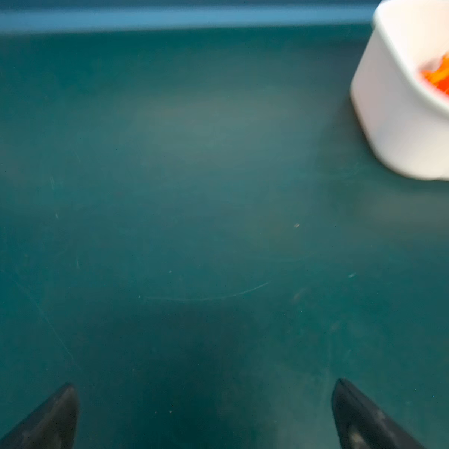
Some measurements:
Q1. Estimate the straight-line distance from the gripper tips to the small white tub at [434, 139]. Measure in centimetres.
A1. around 22.2 cm

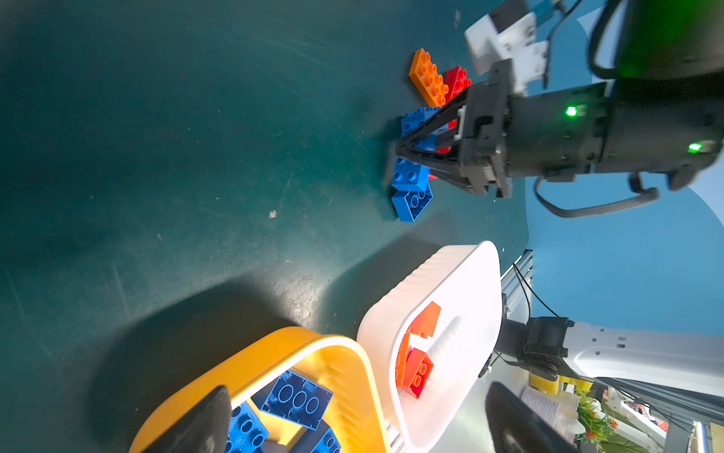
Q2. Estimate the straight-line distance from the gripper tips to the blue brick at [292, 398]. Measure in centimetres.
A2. around 13.6 cm

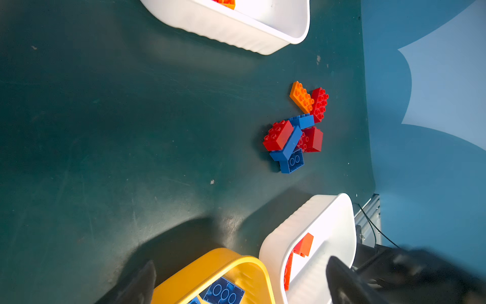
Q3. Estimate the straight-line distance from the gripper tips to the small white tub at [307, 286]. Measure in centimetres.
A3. around 34.9 cm

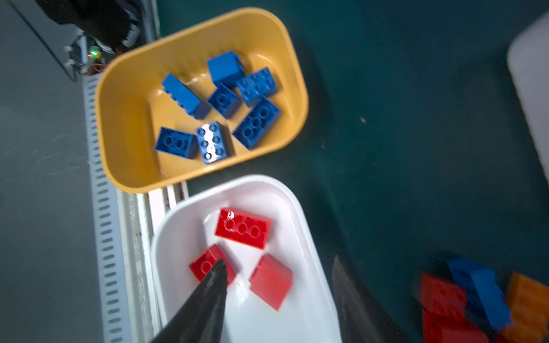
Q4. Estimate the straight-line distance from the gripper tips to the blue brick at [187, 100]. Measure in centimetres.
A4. around 23.1 cm

